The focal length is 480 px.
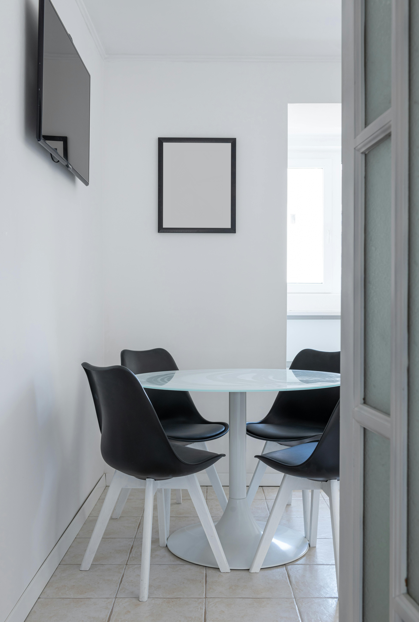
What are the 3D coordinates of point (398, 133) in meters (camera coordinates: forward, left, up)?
(0.68, -0.27, 0.25)

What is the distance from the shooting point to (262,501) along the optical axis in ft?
9.23

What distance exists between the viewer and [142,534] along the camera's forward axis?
232 cm

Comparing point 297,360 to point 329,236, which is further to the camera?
point 329,236

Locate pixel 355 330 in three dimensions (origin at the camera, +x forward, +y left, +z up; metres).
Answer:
(0.86, -0.26, -0.04)

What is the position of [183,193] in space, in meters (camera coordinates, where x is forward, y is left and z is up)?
(3.08, 0.17, 0.75)

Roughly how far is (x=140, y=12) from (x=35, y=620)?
2.86 m

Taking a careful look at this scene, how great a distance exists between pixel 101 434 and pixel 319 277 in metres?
2.17

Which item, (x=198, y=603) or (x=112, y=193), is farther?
(x=112, y=193)

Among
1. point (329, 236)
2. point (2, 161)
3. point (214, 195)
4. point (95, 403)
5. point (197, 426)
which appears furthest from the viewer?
point (329, 236)

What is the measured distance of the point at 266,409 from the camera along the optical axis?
312 centimetres

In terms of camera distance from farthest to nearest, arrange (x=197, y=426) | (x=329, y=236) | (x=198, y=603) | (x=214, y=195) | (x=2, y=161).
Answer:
(x=329, y=236) > (x=214, y=195) > (x=197, y=426) > (x=198, y=603) > (x=2, y=161)

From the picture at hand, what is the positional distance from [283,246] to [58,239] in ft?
4.96

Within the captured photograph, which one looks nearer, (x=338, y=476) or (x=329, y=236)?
(x=338, y=476)

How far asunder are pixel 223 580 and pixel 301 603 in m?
0.32

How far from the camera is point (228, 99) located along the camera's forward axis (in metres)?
3.08

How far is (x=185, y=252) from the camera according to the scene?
10.1ft

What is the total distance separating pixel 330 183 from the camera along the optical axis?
3.72m

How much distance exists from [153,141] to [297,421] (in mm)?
1944

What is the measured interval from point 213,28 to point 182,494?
2792 mm

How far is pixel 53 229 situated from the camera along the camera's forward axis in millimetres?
2023

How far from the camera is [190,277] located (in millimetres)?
3084

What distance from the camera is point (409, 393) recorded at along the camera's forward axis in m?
0.67
